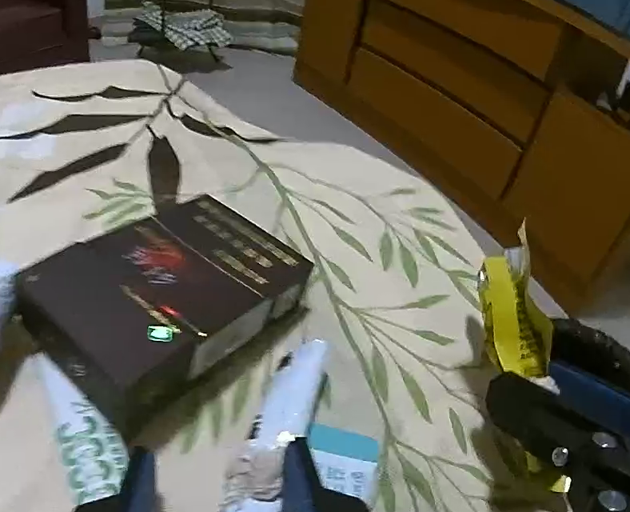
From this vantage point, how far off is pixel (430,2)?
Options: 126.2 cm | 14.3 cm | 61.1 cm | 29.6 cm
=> 126.2 cm
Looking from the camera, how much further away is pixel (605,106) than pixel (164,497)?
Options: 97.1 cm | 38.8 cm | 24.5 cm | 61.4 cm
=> 97.1 cm
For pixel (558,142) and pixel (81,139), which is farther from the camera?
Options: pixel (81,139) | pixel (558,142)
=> pixel (558,142)
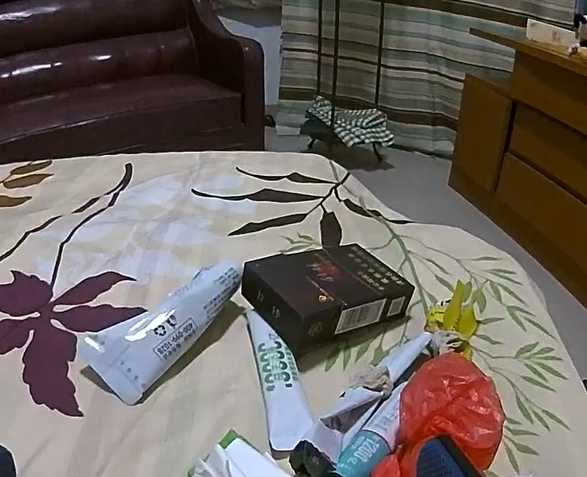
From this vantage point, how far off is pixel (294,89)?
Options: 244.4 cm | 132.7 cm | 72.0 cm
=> 244.4 cm
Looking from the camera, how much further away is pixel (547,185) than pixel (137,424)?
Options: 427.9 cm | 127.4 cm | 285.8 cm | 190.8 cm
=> 127.4 cm
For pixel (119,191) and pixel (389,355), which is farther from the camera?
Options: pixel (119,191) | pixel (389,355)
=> pixel (119,191)
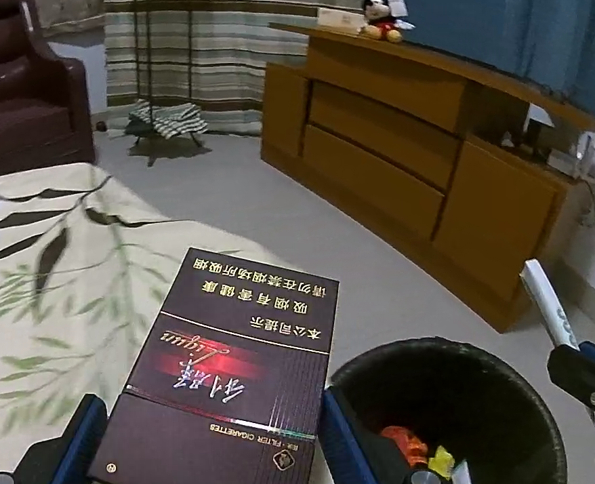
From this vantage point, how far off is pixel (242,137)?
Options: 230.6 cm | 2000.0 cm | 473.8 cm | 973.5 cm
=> 230.6 cm
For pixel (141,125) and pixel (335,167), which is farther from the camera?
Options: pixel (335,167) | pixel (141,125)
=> pixel (141,125)
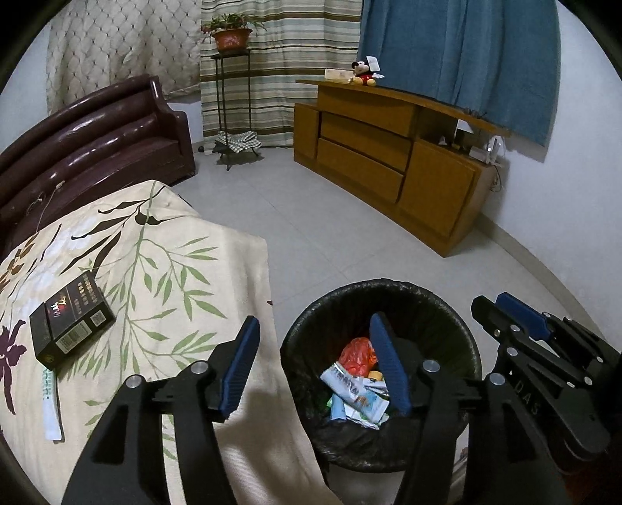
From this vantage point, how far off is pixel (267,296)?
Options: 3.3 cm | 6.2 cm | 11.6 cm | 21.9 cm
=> 21.9 cm
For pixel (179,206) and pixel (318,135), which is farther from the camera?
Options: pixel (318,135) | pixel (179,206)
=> pixel (318,135)
